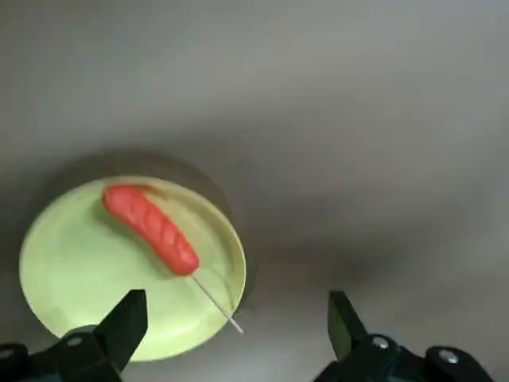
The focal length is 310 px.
Side offset from my fingertips to the yellow plate near column 87, row 270?
(A) 5.7 inches to the right (B) 5.7 inches to the left

B

Is the gripper going to be short of the yellow plate near column 87, row 270 even after moving 9 inches in the direction it points?
(A) No (B) Yes

A

